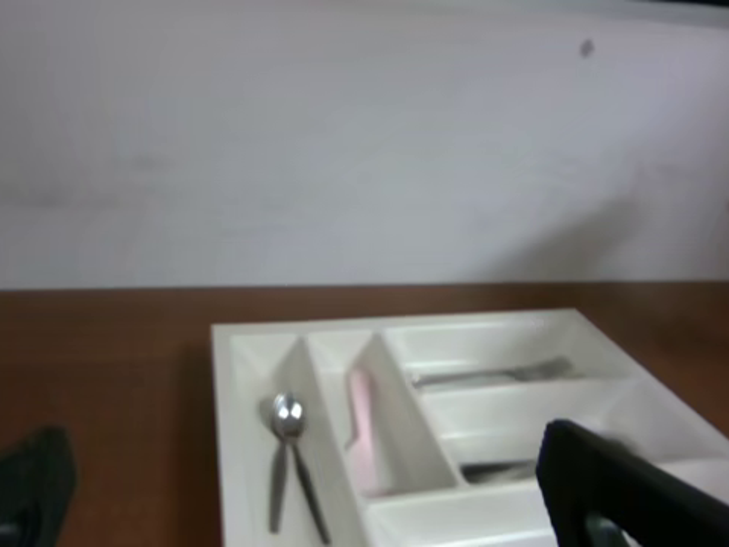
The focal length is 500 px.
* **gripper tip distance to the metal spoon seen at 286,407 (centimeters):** 36.6
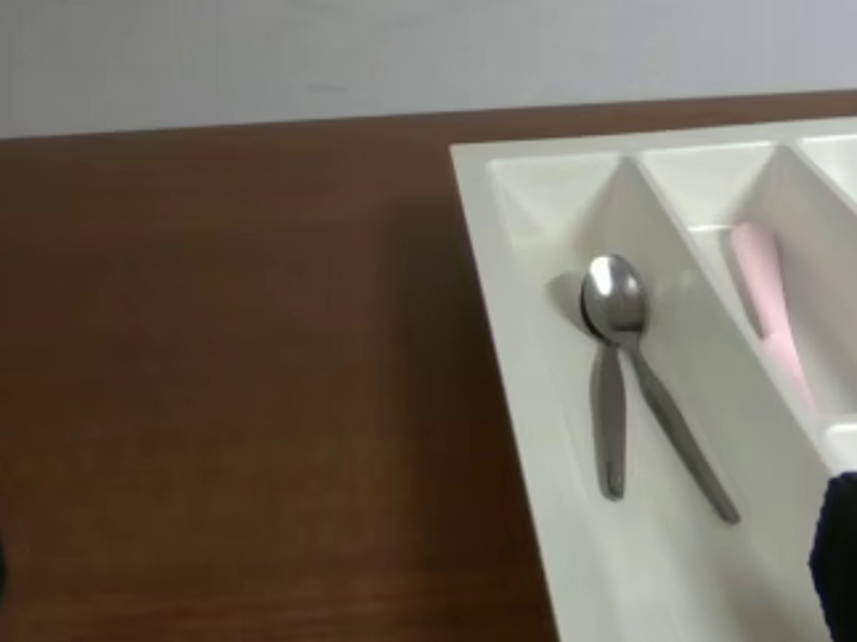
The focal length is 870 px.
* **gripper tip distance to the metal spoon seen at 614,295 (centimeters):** 30.7
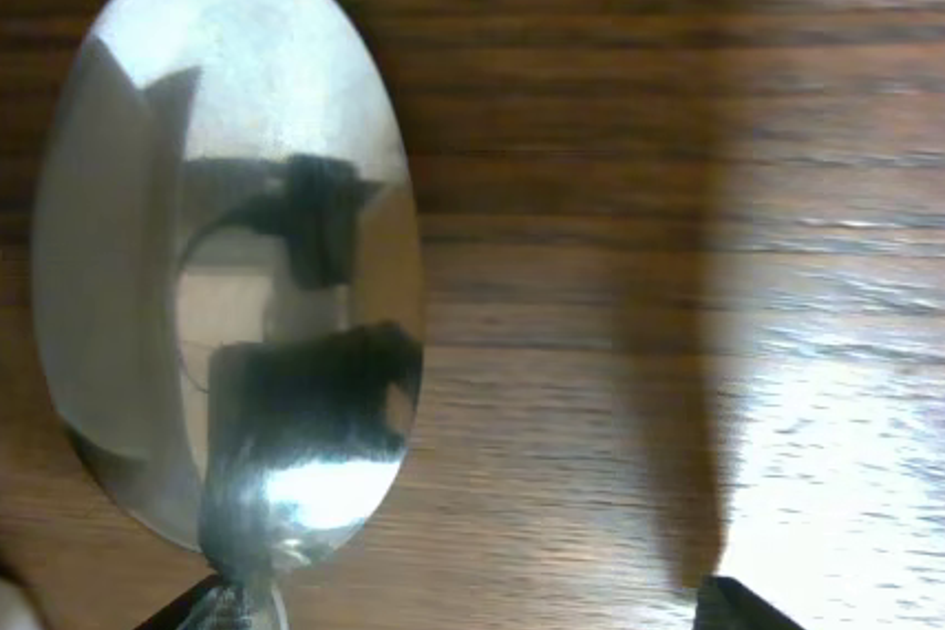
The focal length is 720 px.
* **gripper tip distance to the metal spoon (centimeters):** 5.5
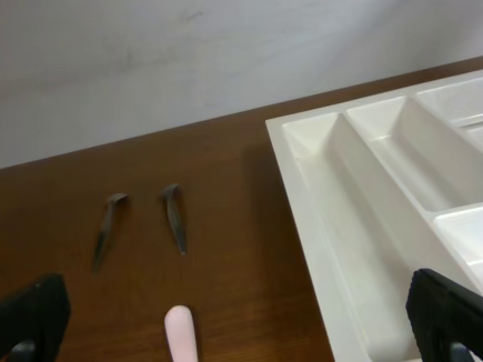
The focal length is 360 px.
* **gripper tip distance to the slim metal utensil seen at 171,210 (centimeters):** 33.3
